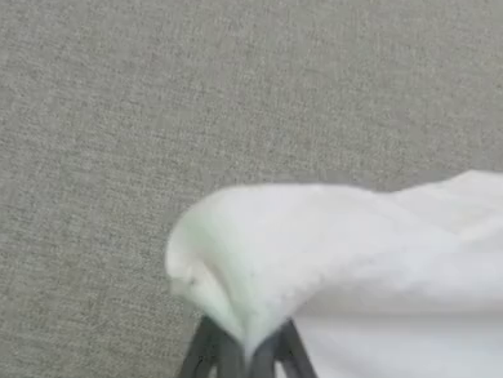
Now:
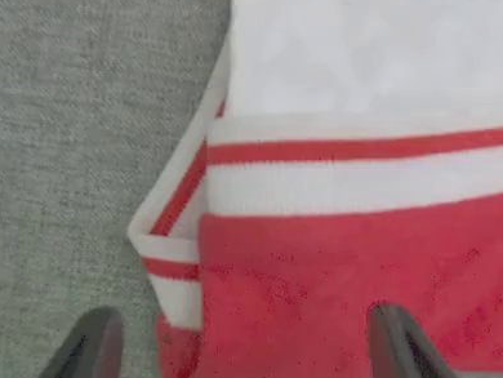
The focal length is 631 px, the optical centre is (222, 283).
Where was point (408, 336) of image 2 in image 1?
moved
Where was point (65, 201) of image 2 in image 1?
out of view
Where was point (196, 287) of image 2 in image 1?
moved
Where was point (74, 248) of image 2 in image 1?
out of view
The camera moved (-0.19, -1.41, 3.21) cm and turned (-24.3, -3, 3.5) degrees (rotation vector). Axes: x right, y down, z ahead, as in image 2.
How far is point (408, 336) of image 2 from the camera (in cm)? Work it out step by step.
Match in image 1: it moved, so can't triangulate
Depth ≈ 9.8 cm
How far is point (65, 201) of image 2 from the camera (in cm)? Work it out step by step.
Match in image 1: out of view, so can't triangulate
Depth ≈ 13.2 cm
